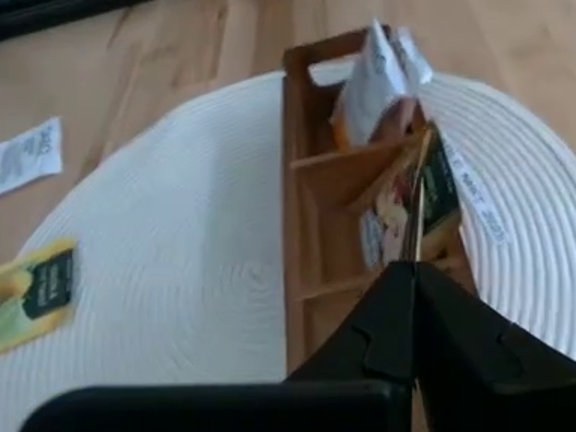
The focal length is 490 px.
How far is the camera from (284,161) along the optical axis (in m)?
0.26

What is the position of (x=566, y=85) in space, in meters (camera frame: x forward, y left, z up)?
(0.294, -0.184, 0.087)

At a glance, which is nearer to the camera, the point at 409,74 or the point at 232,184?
the point at 409,74

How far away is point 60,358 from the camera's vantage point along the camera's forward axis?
0.972ft

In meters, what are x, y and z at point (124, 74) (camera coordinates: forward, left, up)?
(0.482, 0.151, 0.133)

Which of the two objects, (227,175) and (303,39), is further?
(303,39)

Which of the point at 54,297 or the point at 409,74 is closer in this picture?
the point at 409,74

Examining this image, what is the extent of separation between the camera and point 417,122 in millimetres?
245

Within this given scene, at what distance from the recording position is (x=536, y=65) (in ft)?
1.03

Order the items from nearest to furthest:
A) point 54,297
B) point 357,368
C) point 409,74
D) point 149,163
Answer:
1. point 357,368
2. point 409,74
3. point 54,297
4. point 149,163

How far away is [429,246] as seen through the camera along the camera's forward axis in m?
0.20

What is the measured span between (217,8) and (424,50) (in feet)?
0.81

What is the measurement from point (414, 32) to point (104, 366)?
31.9cm

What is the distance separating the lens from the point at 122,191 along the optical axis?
37.1 centimetres

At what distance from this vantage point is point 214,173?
1.149 ft

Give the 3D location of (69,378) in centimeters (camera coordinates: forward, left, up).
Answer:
(28.6, 11.5, -8.7)

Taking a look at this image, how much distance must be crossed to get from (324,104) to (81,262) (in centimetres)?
18.6

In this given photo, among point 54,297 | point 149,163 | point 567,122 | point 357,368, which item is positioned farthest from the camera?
point 149,163

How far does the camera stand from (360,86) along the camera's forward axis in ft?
0.89

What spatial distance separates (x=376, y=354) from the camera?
6.3 cm

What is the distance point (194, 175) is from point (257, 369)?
157 mm

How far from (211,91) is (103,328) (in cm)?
21.1

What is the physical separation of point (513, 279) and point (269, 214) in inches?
5.91
